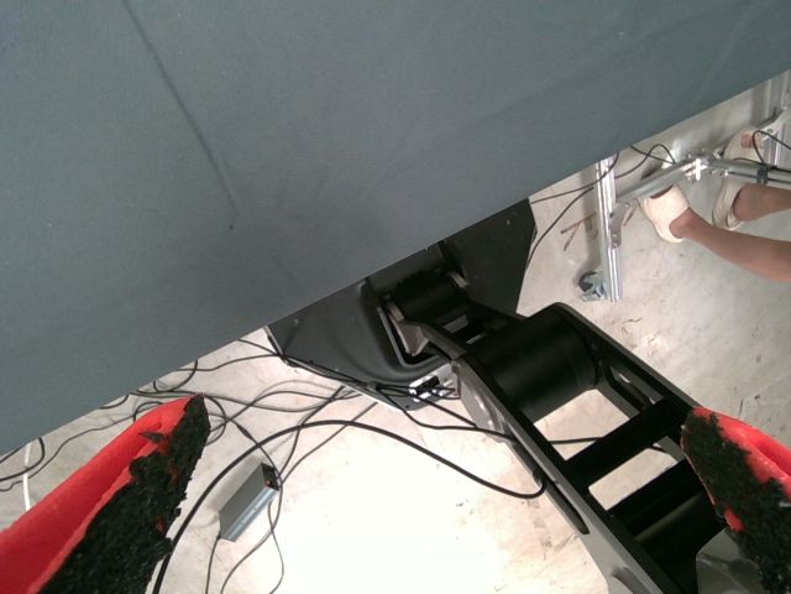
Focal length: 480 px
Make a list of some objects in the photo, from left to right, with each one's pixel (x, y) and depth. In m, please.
aluminum frame: [613, 208], 1.410 m
white shoe: [663, 209], 1.487 m
white shoe: [740, 146], 1.397 m

